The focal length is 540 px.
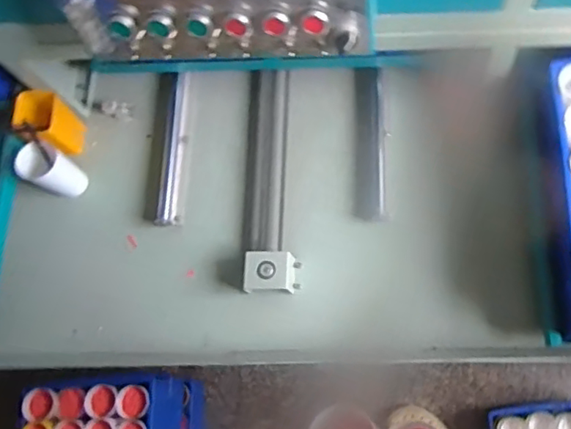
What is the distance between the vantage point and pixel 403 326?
86.9 cm

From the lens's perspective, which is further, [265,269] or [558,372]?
[558,372]

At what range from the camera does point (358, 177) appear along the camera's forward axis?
917mm

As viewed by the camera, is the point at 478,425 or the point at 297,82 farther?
the point at 478,425

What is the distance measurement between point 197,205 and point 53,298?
27.5 centimetres

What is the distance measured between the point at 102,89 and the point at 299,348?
589 millimetres

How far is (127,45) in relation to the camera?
0.708 metres

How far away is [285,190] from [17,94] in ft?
1.562

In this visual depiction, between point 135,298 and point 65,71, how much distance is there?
445 millimetres

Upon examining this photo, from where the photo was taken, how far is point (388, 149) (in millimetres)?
907

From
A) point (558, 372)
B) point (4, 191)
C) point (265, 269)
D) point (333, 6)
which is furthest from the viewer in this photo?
point (558, 372)

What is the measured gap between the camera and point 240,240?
36.49 inches

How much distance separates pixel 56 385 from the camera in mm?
1214

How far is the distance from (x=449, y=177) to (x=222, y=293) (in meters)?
0.423

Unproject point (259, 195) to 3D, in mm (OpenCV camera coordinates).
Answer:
(-38, -31, 936)

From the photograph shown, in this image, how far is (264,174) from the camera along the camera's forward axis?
37.09 inches

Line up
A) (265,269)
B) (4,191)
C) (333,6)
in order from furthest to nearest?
(4,191)
(265,269)
(333,6)

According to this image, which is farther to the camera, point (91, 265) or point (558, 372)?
point (558, 372)

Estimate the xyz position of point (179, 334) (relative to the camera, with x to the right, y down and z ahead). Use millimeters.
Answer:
(-165, 195, 910)

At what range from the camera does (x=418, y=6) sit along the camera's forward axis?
26.97 inches

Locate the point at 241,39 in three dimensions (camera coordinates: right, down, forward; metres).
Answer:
(-0.048, -0.209, 0.673)

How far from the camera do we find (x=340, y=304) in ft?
2.932

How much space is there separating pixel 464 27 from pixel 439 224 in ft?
1.044
